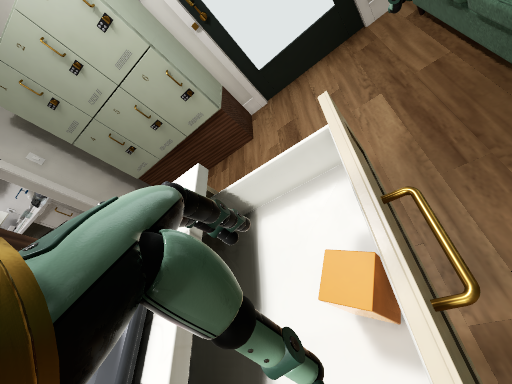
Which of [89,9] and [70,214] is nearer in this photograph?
[89,9]

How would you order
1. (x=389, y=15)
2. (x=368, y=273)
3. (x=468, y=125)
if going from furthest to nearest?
1. (x=389, y=15)
2. (x=468, y=125)
3. (x=368, y=273)

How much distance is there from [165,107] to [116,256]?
80.58 inches

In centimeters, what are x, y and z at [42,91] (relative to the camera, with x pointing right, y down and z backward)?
(-151.2, -71.2, -173.6)

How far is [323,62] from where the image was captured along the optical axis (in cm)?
203.3

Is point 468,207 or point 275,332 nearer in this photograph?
point 275,332

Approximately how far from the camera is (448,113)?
45.20 inches

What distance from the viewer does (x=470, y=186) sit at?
95.5cm

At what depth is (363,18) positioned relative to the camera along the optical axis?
1.83 metres

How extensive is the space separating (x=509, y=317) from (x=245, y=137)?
1.87 metres

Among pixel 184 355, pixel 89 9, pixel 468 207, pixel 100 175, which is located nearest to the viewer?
pixel 184 355

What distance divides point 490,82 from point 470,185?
1.718 ft

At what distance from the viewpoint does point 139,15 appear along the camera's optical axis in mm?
1598

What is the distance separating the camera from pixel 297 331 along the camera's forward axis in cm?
39.4

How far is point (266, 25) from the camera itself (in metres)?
1.86

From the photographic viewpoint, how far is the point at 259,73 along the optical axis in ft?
6.95

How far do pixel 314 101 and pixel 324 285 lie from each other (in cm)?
179.7

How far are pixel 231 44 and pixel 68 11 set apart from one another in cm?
103.4

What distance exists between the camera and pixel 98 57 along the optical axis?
5.201 ft

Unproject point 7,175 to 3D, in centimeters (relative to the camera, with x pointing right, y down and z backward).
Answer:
(-195.8, -13.0, -193.2)

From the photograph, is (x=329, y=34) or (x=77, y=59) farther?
(x=329, y=34)

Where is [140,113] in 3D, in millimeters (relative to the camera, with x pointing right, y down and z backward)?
(-900, -611, -1909)

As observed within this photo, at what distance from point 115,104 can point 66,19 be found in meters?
0.54
